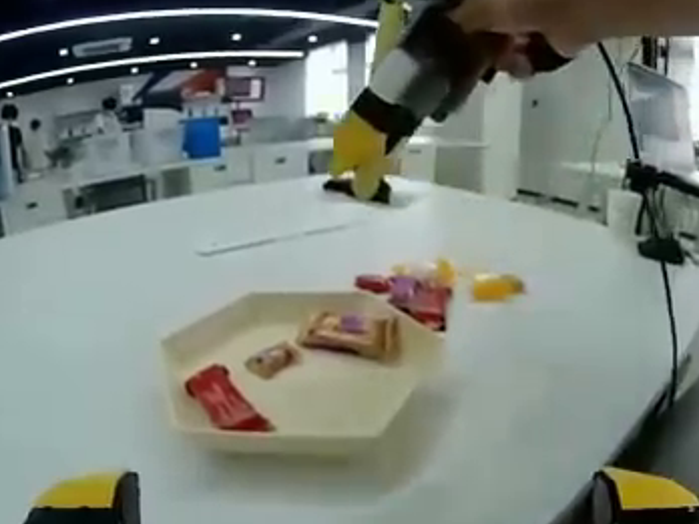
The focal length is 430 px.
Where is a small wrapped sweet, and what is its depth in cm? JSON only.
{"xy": [276, 360], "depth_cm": 32.3}
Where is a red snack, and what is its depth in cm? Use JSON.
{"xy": [223, 396], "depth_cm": 26.6}
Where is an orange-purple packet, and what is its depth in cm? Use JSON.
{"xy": [350, 334], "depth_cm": 34.6}
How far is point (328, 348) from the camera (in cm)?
35.0
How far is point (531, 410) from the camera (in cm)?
28.0
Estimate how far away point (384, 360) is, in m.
0.33
